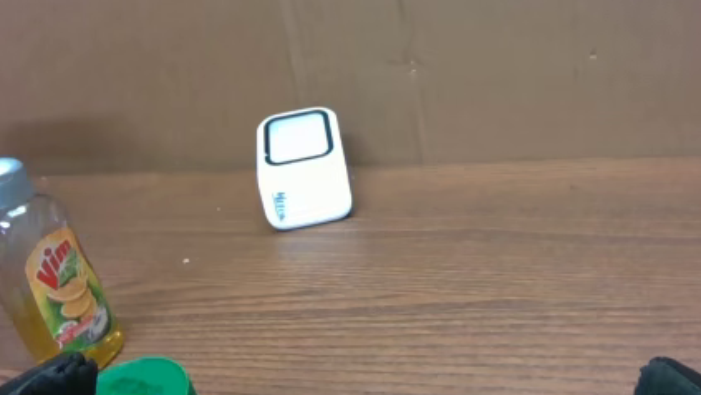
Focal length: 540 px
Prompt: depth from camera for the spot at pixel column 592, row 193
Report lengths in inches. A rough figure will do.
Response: 20 in.

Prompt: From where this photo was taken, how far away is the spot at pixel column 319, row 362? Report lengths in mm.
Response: 375 mm.

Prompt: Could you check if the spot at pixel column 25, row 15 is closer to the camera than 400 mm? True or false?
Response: False.

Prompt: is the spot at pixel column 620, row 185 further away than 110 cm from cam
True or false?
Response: False.

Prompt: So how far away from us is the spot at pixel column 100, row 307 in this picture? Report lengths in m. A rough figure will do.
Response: 0.41 m.

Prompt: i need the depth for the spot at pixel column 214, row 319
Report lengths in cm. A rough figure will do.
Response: 44 cm.

